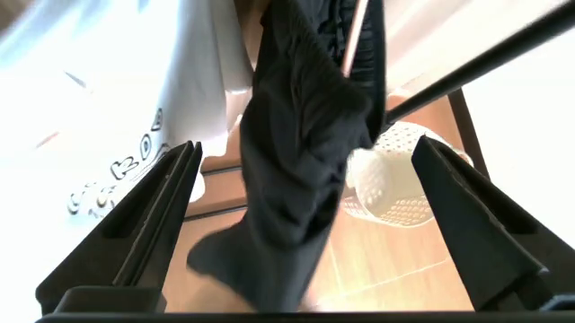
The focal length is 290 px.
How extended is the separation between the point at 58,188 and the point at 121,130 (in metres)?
0.079

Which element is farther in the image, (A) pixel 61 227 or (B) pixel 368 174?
(B) pixel 368 174

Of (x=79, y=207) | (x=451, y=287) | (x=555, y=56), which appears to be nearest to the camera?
(x=79, y=207)

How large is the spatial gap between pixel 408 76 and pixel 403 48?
263 mm

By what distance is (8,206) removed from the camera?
0.219 m

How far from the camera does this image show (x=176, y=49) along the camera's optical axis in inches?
12.39

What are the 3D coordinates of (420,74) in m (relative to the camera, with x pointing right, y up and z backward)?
(0.497, 0.318, -1.089)

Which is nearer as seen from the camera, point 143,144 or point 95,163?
point 95,163

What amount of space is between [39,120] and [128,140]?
0.121 meters

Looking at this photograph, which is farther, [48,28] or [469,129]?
[469,129]

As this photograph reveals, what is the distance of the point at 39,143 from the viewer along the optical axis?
8.21 inches

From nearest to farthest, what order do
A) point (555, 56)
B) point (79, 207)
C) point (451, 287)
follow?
point (79, 207) < point (555, 56) < point (451, 287)

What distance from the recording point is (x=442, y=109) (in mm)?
1378

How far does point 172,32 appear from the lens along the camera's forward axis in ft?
0.946

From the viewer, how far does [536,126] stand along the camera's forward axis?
3.478 ft

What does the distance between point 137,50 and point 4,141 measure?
120mm

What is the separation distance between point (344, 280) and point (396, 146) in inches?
23.33

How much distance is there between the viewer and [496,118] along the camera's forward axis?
118.9 cm

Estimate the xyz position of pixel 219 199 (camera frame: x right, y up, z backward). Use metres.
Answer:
(-0.275, -0.161, -1.171)

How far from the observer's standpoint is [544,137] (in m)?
1.045

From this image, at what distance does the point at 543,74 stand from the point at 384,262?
0.912 m

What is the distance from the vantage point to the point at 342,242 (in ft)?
4.079

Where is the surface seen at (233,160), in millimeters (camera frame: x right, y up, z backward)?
(-230, -2, -1219)
